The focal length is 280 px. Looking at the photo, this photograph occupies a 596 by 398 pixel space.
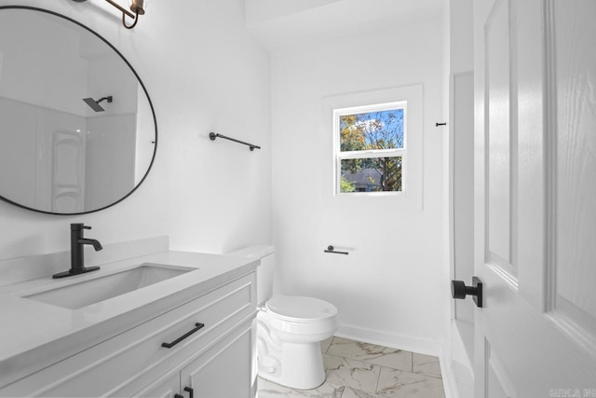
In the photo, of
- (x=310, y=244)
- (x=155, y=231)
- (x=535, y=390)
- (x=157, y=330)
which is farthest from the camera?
(x=310, y=244)

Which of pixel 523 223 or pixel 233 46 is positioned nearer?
pixel 523 223

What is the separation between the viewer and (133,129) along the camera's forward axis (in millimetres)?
1355

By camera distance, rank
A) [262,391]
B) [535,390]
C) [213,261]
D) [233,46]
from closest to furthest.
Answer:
[535,390]
[213,261]
[262,391]
[233,46]

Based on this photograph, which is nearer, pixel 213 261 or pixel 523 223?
pixel 523 223

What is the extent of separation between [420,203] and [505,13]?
5.51ft

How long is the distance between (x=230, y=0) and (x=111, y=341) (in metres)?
2.26

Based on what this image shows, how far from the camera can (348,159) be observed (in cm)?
245

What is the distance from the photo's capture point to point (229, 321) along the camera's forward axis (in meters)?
1.09

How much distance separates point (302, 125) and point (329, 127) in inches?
9.8

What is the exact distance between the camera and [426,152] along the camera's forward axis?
2.13m

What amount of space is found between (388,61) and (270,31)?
0.98m

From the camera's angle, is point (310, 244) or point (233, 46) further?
point (310, 244)

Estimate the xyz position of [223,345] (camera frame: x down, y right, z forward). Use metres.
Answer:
(0.55, -0.28, 1.06)

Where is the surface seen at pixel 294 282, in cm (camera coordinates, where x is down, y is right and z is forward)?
(75, -3, 254)

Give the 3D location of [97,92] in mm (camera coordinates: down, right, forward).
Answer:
(-450, -851, 1201)

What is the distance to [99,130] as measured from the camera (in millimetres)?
1206

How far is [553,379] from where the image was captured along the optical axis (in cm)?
38

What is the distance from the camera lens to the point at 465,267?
59.6 inches

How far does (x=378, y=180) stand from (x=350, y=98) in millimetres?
718

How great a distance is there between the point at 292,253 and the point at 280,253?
0.12 metres

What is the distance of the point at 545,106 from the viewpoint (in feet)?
1.32

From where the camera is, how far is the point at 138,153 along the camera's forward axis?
1371 mm
